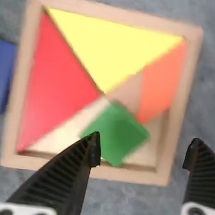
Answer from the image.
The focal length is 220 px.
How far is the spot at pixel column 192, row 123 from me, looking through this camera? About 175 mm from the camera.
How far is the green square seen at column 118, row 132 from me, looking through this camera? About 157 mm from the camera.
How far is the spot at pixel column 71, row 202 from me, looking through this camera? About 84 mm from the camera.
